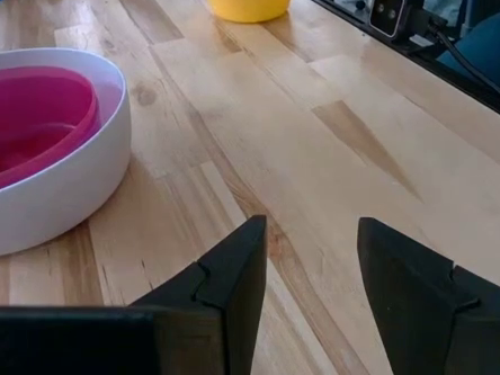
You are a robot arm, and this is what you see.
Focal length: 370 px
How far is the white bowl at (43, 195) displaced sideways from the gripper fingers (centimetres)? 13.5 centimetres to the left
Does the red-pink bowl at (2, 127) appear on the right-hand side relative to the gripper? No
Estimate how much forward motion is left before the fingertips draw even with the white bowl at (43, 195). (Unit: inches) Approximately 3.0 inches
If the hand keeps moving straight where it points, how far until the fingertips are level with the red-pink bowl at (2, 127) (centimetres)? Approximately 16.2 centimetres
